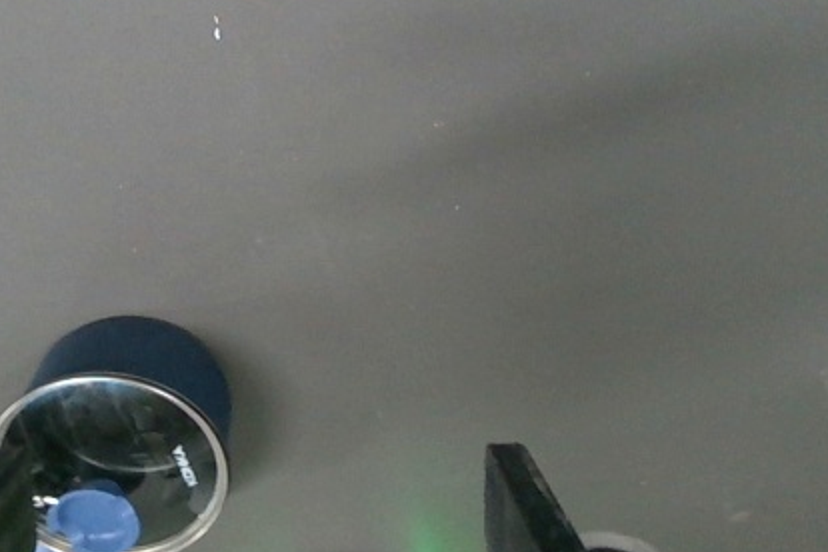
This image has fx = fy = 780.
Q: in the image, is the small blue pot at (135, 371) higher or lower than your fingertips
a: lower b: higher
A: b
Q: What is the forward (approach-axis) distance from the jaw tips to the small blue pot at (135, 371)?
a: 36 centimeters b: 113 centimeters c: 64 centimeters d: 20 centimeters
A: a
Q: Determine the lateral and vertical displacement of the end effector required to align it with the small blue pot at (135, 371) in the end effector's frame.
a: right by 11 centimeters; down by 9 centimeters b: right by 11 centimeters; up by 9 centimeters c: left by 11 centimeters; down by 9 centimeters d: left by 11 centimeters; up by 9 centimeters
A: c
